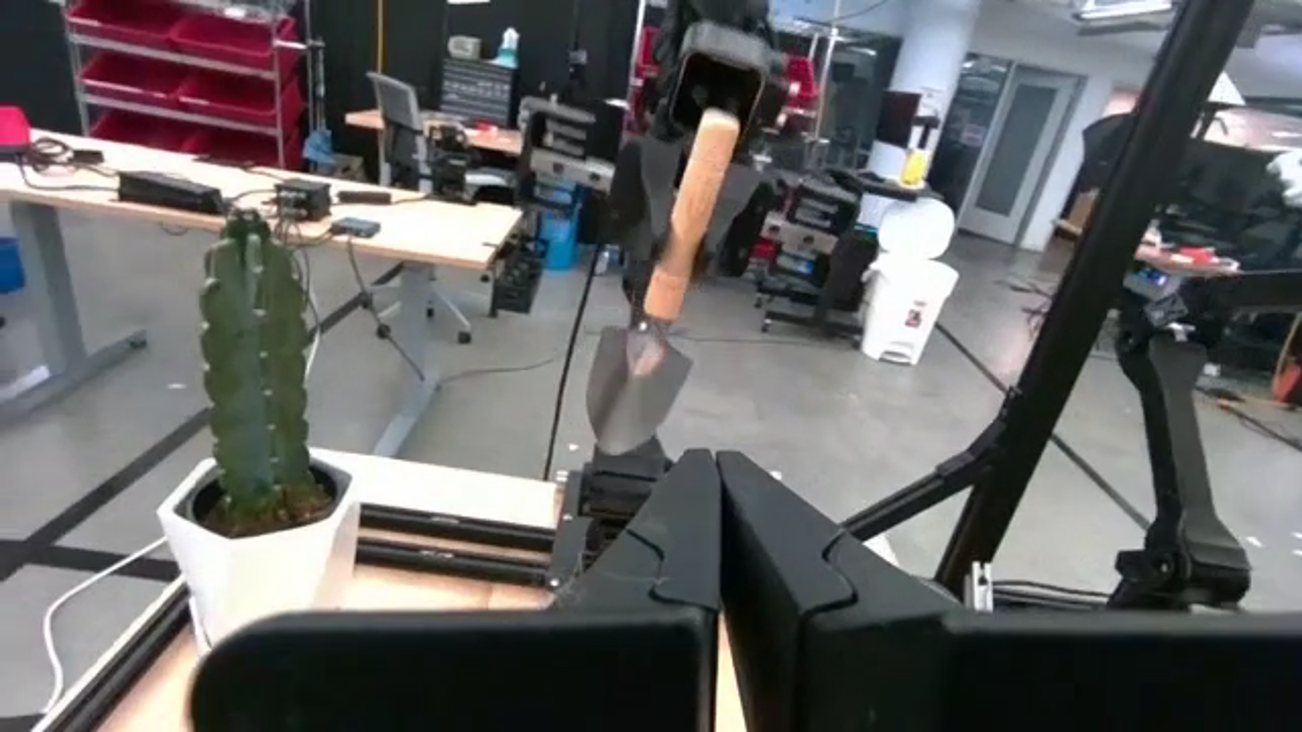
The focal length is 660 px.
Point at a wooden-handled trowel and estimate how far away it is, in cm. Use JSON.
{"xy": [639, 364], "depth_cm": 31.9}
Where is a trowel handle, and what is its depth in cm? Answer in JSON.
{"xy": [721, 129], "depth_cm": 27.2}
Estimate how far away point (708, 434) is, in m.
2.801
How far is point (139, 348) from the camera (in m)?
2.621
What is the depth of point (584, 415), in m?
2.709
